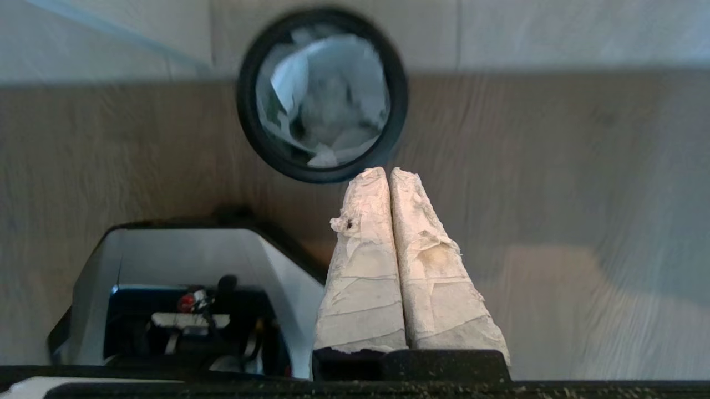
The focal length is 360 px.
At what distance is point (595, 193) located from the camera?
0.736 metres

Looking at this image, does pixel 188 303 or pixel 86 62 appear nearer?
pixel 188 303

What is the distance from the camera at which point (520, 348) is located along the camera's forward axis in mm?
787

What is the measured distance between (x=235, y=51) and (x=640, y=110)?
0.855 meters

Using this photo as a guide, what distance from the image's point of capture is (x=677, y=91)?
0.695 metres

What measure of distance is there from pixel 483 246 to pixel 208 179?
633 millimetres

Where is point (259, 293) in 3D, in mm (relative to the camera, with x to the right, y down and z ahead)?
(-154, 149, 568)

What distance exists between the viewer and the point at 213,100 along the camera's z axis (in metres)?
0.800

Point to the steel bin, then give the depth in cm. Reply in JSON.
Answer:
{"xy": [246, 105], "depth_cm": 44.1}

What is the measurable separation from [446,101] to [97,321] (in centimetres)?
75.9

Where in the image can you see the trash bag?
(328, 99)

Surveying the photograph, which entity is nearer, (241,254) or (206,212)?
(241,254)

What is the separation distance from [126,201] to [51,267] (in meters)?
0.263

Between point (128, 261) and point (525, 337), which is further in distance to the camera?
point (525, 337)

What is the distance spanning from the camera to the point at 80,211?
84.9cm

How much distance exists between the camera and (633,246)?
73.9cm

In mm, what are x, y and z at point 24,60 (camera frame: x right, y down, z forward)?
(-786, -333, 837)

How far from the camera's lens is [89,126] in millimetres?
834

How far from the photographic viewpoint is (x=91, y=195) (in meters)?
0.844
